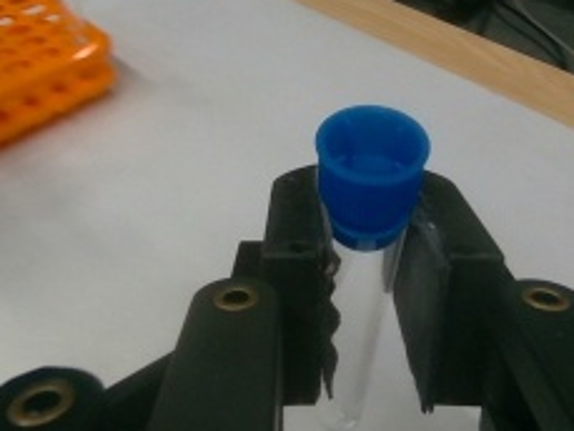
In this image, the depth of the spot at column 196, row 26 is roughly 19.1 inches.
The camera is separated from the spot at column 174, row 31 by 19.0 inches.
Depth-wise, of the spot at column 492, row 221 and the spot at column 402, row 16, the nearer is the spot at column 492, row 221.
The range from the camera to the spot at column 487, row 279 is 2.8 inches.
